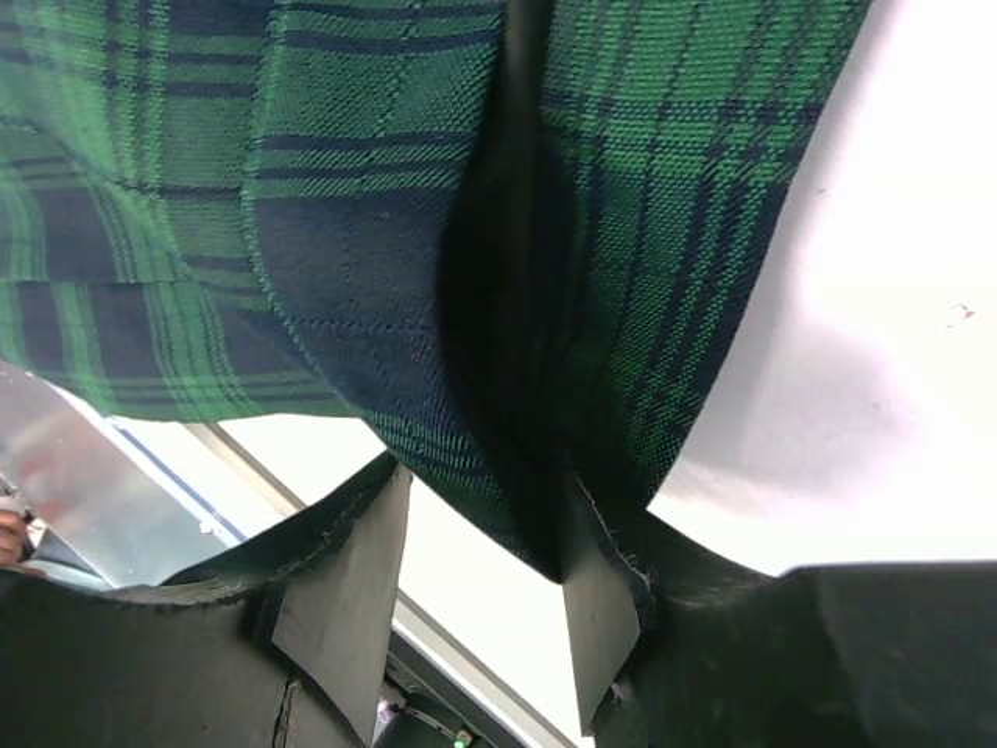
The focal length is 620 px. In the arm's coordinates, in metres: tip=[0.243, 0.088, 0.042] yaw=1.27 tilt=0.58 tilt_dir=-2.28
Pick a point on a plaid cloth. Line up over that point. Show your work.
Plaid cloth: pixel (229, 172)
Spot straight below the gripper: (529, 401)
Gap right in the image ≈ -0.039 m
Gap up in the image ≈ 0.069 m
Image right, in the arm's axes = (cos(yaw), sin(yaw)) = (cos(1.27), sin(1.27)) = (0.296, 0.955)
Image up, in the arm's axes = (-sin(yaw), cos(yaw)) = (-0.955, 0.296)
Move = gap right * image right + gap up * image up = -0.039 * (0.296, 0.955) + 0.069 * (-0.955, 0.296) = (-0.077, -0.017) m
Target = tip + move = (0.243, 0.088) + (-0.077, -0.017) = (0.166, 0.071) m
Length of the move = sqrt((-0.077)^2 + (-0.017)^2) = 0.079 m
Lined up to begin with (within 0.02 m)? 0.079 >= 0.02, so no
